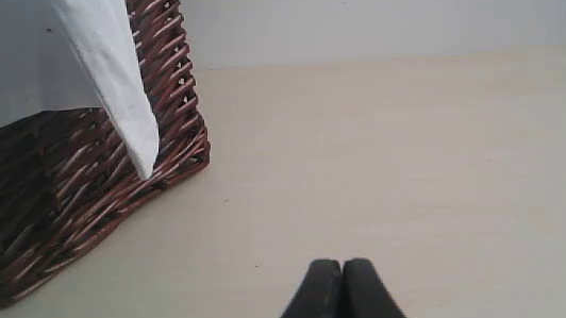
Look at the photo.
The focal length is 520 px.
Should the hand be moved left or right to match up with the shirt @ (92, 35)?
left

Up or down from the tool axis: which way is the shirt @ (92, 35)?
up

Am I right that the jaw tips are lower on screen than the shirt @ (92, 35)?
yes

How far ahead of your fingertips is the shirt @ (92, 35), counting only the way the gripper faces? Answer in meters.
0.161 m

